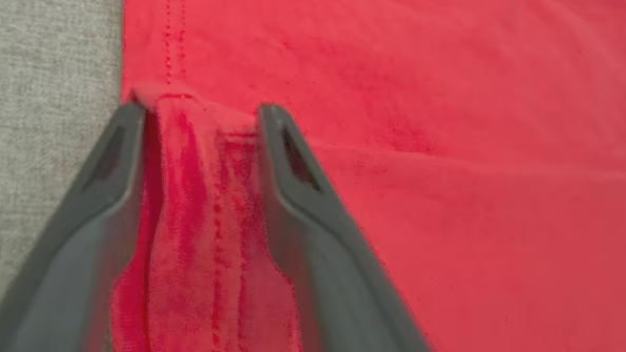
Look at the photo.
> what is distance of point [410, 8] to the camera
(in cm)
That's 19.5 centimetres.
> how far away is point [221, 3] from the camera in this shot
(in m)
Somewhere near 0.153 metres.
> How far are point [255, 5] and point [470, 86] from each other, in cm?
Straight line: 8.2 centimetres.
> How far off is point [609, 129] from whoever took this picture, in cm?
Its depth is about 22.9 centimetres.
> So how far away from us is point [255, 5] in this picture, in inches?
6.3 inches.
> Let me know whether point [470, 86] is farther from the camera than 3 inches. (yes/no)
Yes
